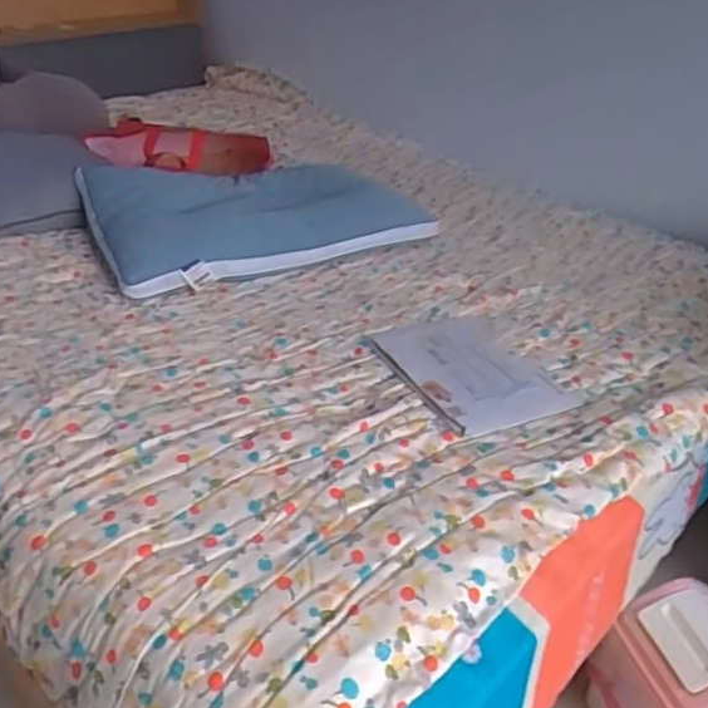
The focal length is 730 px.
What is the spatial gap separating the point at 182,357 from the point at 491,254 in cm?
73.3

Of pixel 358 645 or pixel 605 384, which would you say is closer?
pixel 358 645

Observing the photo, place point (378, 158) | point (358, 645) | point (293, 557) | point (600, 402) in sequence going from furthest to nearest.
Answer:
point (378, 158), point (600, 402), point (293, 557), point (358, 645)

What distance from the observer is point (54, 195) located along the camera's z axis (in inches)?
62.43

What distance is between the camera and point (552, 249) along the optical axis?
5.331 ft

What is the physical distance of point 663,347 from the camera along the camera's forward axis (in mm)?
1310

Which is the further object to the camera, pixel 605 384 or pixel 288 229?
pixel 288 229

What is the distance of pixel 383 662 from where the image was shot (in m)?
0.757

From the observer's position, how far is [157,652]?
0.768 meters

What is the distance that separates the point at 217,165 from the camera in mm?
1912

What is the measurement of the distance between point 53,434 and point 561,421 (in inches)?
29.30

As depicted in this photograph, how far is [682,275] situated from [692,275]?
0.024 m

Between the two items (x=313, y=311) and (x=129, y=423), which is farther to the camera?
(x=313, y=311)

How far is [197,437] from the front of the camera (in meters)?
1.039

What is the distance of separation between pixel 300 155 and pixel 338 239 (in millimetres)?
688

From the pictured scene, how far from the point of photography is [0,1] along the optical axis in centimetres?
203.9

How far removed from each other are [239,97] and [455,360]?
65.99 inches

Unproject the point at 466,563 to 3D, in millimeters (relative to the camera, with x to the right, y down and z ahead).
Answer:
(131, 244, 861)

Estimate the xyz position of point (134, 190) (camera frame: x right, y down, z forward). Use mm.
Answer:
(-465, -348, 1537)

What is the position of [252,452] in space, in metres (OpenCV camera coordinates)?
(-0.141, 0.137, 1.016)

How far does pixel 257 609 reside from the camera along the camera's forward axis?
794 mm

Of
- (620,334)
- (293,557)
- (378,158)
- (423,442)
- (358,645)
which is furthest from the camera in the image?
(378,158)

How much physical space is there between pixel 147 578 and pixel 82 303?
69.2 cm
